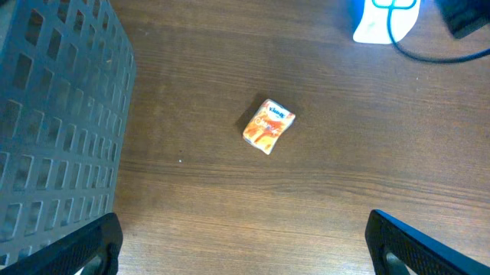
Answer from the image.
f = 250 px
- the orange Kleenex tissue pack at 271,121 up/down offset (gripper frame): 3.1 inches down
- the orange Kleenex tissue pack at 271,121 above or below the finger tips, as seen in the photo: above
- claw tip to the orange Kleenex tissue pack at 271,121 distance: 12.3 inches
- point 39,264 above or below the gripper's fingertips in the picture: below
